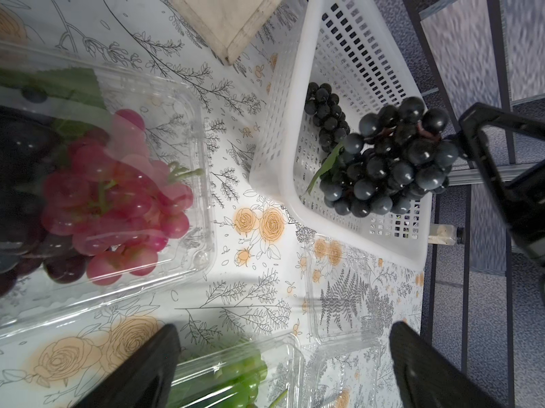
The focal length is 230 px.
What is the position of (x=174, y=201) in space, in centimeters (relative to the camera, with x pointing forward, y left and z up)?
(15.2, 6.3, 0.2)

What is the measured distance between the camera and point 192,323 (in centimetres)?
22.4

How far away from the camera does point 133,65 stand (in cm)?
19.6

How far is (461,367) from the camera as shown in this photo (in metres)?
0.61

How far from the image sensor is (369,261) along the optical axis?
1.501 feet

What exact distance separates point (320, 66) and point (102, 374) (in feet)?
1.26

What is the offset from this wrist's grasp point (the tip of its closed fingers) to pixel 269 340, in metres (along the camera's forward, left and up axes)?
(0.189, 0.007, -0.108)

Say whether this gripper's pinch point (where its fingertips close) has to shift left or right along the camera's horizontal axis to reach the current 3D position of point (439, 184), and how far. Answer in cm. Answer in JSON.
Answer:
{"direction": "right", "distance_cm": 11.4}

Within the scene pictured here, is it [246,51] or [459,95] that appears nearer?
[246,51]

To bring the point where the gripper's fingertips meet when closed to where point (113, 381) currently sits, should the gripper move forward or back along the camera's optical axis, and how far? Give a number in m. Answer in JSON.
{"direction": "back", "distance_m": 0.028}

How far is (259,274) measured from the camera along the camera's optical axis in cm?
27.7

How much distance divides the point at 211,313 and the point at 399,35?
494 millimetres

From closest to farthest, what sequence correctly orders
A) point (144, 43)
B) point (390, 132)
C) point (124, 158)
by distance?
point (124, 158), point (390, 132), point (144, 43)

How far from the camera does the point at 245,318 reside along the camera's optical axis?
0.863ft

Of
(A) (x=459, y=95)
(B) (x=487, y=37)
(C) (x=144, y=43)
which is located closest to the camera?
(C) (x=144, y=43)

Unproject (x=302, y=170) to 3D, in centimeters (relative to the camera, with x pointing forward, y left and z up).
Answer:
(32.5, -4.3, 4.4)

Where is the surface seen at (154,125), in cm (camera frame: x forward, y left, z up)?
(20.6, 10.3, 6.5)

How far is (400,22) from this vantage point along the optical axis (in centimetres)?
36.8

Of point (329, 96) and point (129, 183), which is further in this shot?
point (329, 96)

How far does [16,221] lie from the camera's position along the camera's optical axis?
0.10 m

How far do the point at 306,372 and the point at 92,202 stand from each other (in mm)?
337

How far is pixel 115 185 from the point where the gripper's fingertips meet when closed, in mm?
111

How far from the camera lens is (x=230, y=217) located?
0.25 metres

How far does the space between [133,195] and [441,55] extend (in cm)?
53.5

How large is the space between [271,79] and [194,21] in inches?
4.08

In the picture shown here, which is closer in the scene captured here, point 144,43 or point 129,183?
point 129,183

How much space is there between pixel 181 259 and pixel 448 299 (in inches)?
31.57
